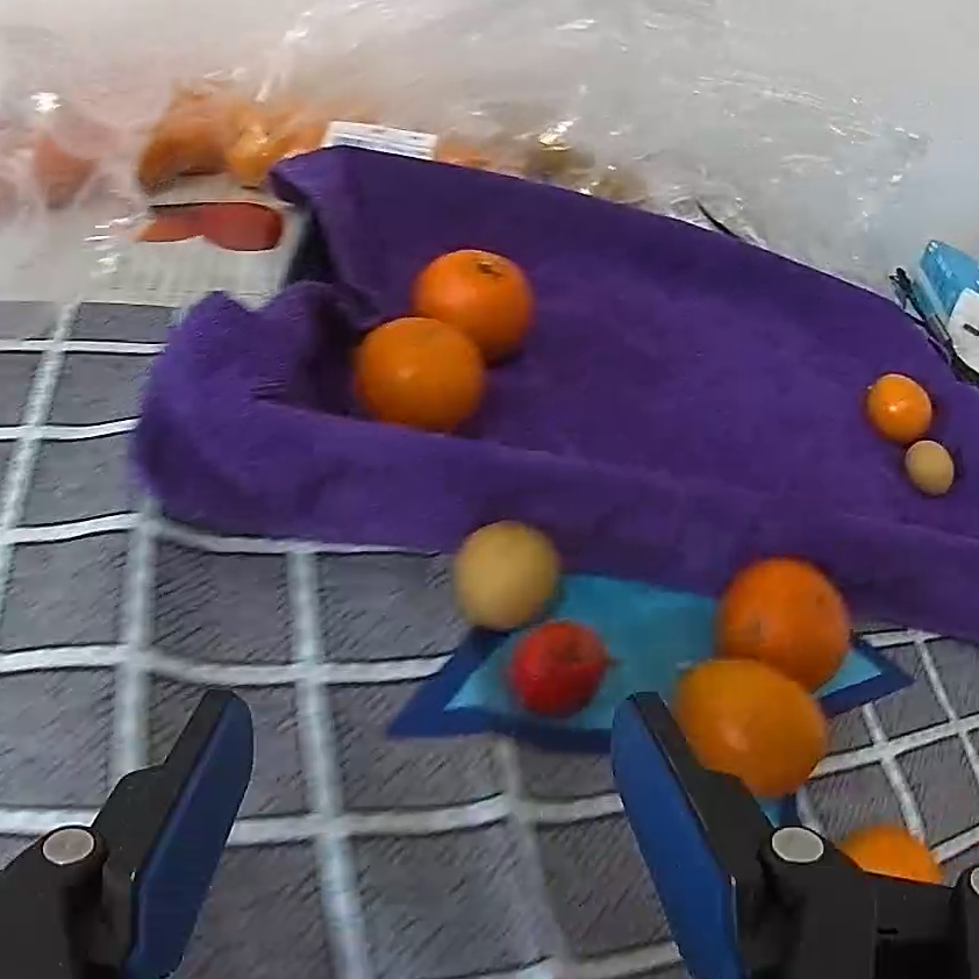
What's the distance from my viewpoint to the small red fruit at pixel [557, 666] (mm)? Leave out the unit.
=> 162
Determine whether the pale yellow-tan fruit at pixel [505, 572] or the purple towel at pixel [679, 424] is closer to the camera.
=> pale yellow-tan fruit
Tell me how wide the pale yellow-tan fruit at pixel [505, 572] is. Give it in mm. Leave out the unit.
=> 26
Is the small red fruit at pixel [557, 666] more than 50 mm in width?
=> no
